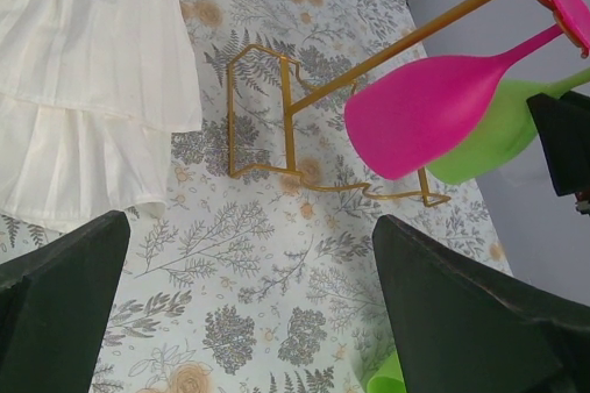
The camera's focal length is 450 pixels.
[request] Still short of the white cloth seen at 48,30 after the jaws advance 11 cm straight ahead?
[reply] Yes.
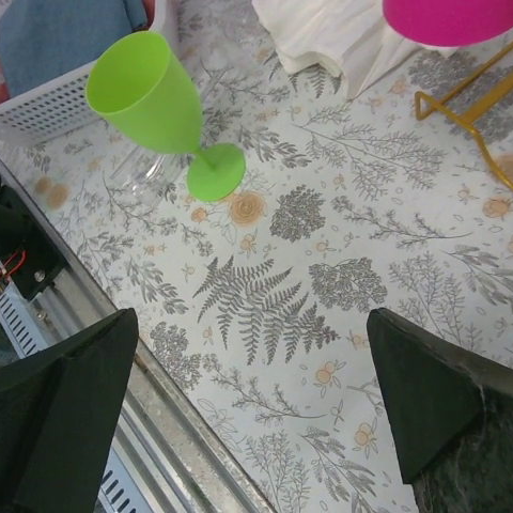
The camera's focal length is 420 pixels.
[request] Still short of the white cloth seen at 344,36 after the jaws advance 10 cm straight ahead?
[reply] Yes.
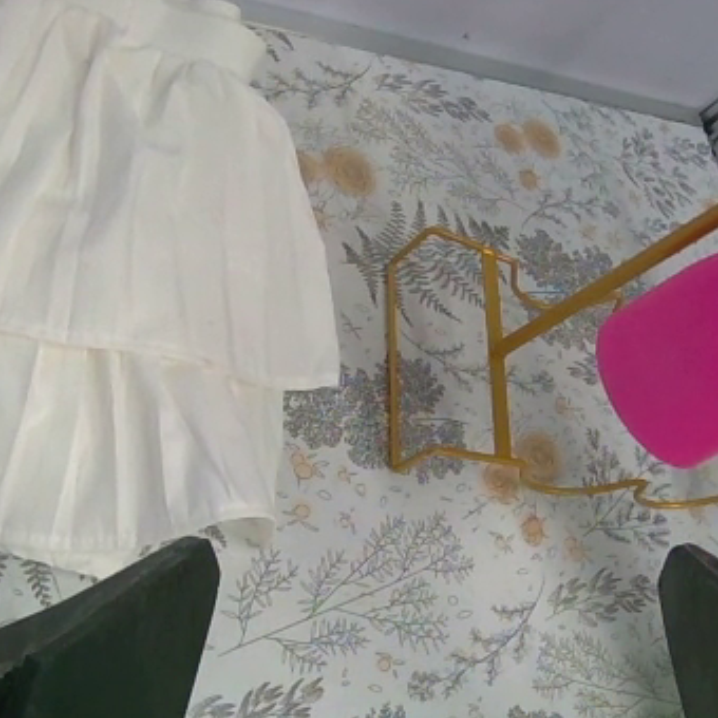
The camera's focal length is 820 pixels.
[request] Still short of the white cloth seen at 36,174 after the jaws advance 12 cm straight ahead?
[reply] Yes.
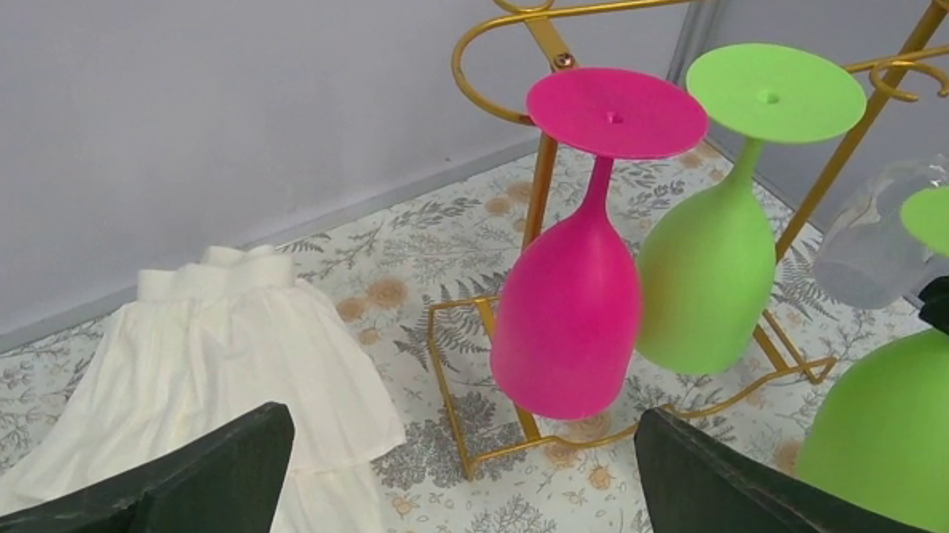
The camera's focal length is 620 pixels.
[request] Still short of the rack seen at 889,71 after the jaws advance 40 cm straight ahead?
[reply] No.
